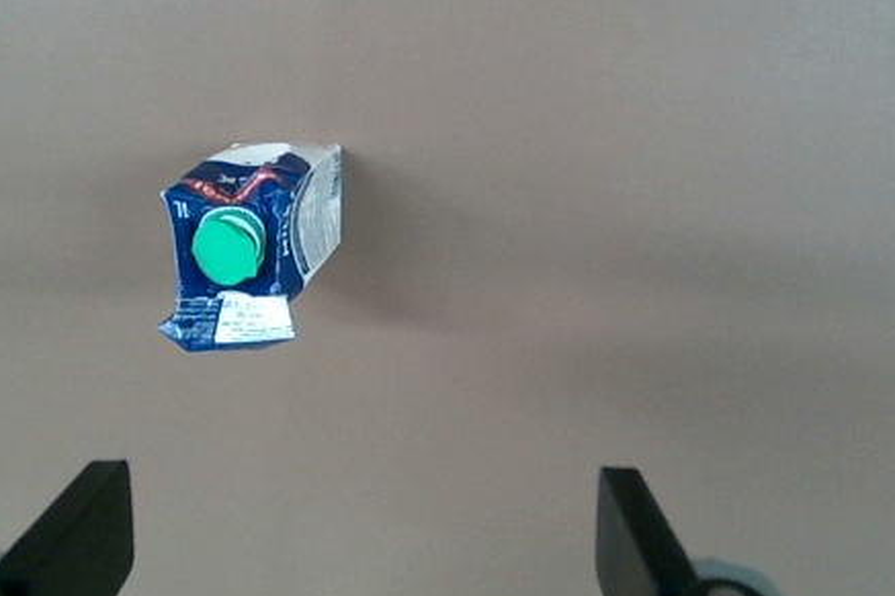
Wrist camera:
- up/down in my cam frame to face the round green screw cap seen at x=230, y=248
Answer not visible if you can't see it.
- Up
